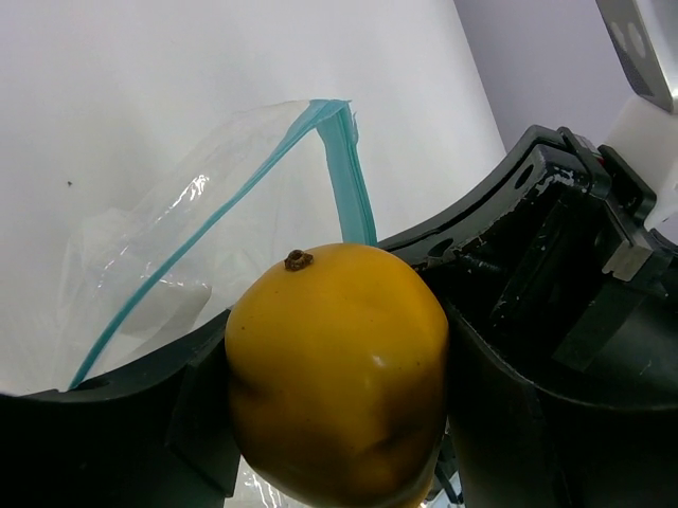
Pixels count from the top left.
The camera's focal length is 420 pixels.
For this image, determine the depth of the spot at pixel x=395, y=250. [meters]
Approx. 0.153m.
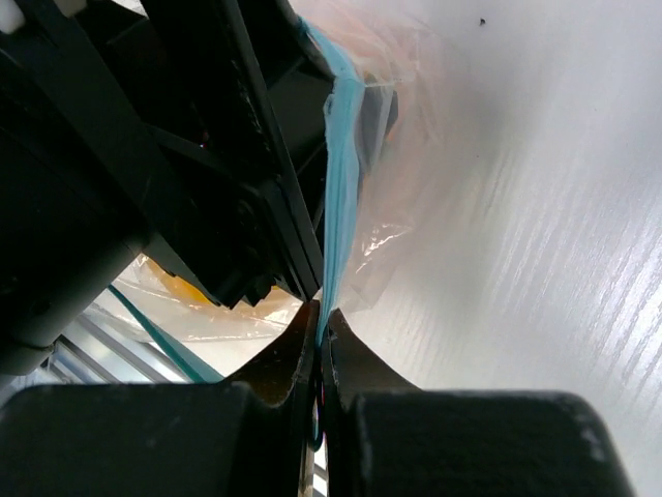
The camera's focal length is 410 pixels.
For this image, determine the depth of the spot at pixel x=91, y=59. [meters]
Approx. 0.063m.
